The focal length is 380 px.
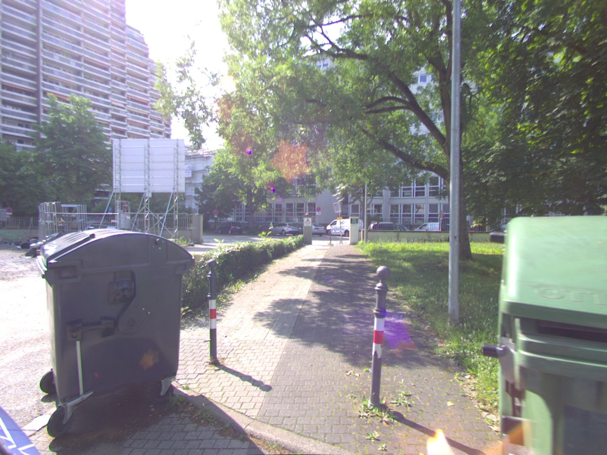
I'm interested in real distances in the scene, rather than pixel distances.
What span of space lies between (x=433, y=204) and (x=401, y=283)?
45865mm

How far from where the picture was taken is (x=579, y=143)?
13.4m

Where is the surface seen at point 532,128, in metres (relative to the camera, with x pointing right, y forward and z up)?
(2.48, 4.16, 1.05)

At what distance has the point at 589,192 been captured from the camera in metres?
11.9

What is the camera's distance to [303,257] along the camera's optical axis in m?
17.2

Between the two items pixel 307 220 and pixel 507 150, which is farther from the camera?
pixel 307 220

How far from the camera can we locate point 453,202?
182 ft

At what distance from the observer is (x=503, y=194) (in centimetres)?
1462

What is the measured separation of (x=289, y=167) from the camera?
40.2ft

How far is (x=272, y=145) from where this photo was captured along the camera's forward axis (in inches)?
335

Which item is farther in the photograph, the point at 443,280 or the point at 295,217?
the point at 295,217

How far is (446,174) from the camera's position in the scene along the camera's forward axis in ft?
39.4

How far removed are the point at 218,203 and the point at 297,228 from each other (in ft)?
37.7

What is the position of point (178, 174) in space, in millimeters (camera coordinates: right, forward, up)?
(-8152, 24580, 3346)

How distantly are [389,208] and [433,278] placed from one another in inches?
1768

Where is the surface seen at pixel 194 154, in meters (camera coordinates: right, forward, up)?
(-7.14, 24.56, 4.60)

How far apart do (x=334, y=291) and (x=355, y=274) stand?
3.20 m

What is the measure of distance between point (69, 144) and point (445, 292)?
29132 mm

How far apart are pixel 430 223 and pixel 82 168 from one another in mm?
42183

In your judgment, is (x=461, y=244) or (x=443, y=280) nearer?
(x=443, y=280)

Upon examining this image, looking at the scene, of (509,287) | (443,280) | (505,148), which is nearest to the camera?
(509,287)

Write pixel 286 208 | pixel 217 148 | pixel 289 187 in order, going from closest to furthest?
pixel 217 148, pixel 289 187, pixel 286 208

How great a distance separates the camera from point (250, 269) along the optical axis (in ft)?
25.4
